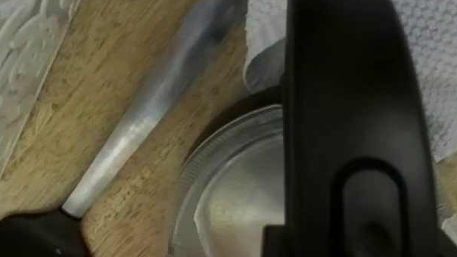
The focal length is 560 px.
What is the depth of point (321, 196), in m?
0.133
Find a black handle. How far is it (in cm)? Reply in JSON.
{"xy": [359, 208], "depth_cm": 13.2}
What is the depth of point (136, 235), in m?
0.353
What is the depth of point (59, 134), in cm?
30.7
